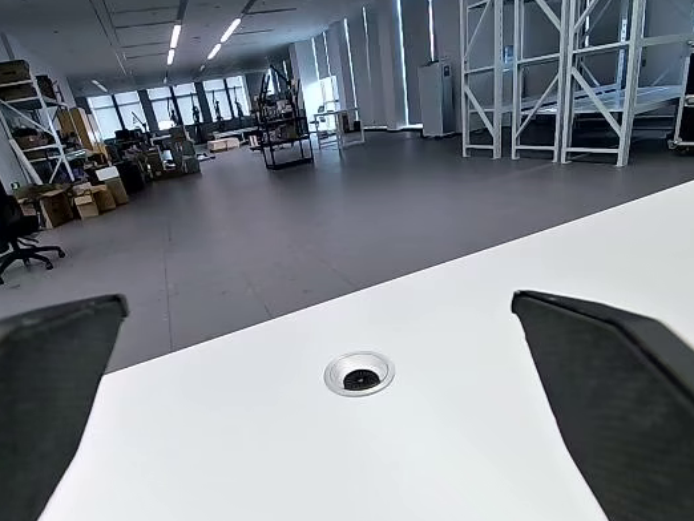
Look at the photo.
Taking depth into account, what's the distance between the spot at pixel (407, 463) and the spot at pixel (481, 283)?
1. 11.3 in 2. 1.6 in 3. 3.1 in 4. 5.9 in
1
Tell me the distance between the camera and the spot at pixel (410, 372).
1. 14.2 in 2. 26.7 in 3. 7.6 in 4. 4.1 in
1
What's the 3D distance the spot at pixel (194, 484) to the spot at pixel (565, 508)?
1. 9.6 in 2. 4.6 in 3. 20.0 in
1
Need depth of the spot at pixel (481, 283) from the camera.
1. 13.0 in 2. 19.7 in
2
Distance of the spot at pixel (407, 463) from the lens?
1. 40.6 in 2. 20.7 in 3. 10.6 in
3
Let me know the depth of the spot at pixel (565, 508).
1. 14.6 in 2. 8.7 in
2
